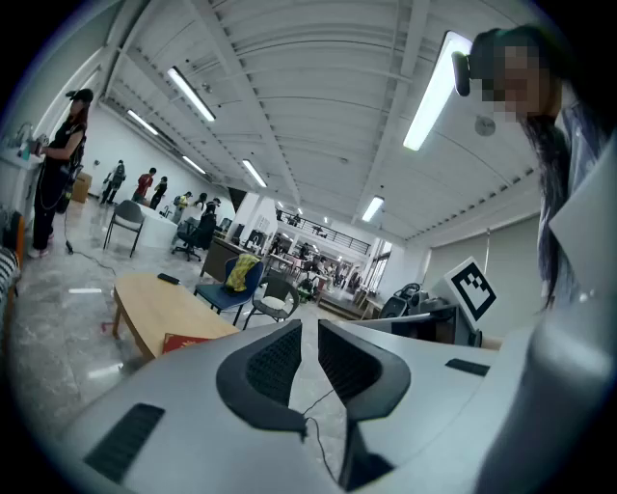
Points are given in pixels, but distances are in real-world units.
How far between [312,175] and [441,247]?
3.51 m

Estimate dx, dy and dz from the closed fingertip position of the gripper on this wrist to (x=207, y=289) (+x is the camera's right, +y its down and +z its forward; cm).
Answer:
(-88.3, 28.3, 100.1)

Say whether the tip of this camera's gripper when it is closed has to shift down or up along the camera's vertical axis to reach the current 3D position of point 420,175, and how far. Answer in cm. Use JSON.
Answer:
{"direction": "up", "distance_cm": 128.3}

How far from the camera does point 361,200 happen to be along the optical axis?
3.21 meters

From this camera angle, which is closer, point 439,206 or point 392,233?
point 439,206

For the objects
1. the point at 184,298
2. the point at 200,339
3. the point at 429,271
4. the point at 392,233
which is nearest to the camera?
the point at 200,339

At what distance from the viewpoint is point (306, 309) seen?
3228 mm

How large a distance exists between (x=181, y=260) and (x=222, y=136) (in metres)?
3.02

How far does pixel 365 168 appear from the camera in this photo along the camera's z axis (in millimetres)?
2312

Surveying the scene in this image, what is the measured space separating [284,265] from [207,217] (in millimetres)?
2547

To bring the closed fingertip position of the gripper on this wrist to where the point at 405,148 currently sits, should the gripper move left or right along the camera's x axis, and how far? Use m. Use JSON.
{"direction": "right", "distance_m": 1.347}

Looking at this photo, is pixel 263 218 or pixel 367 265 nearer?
pixel 367 265

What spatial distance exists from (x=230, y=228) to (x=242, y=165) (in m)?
2.46

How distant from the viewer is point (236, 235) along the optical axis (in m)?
5.25

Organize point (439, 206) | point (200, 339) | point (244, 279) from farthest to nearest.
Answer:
point (439, 206) → point (244, 279) → point (200, 339)

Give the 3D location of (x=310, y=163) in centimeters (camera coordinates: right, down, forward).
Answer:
(7.1, -186.2, 279.4)

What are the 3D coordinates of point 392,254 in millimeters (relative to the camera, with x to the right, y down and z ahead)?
(2832, 86, 4429)

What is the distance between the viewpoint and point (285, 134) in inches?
86.69

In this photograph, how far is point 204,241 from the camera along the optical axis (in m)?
2.79

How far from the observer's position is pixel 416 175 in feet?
6.14

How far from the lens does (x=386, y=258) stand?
4.36m

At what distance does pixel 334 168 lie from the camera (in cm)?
268.0

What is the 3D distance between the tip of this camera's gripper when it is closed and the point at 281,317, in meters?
1.43

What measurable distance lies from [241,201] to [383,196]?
200.26 inches

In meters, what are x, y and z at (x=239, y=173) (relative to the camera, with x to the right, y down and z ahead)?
(-2.338, -2.707, 4.394)

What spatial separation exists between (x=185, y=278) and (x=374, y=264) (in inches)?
186.12

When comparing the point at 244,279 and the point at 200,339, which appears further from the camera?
the point at 244,279
